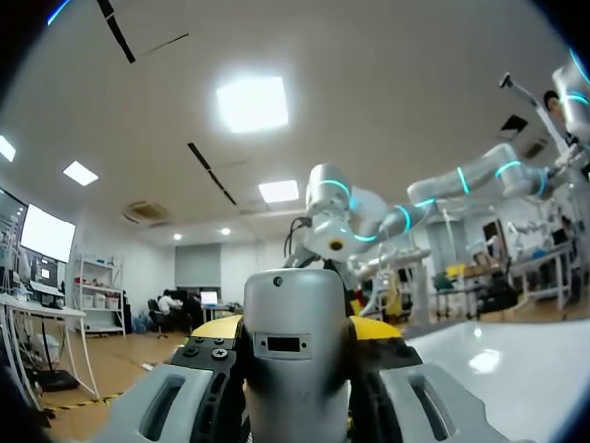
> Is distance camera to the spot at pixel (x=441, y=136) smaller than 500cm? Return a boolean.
True
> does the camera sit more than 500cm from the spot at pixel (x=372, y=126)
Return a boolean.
False
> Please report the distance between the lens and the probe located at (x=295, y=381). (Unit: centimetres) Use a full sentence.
The range from the camera to the probe located at (x=295, y=381) is 7cm.
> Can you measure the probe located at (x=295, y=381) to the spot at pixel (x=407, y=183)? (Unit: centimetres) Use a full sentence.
distance from the probe located at (x=295, y=381) to the spot at pixel (x=407, y=183) is roughly 401cm
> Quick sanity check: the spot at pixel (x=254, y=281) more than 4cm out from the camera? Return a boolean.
True
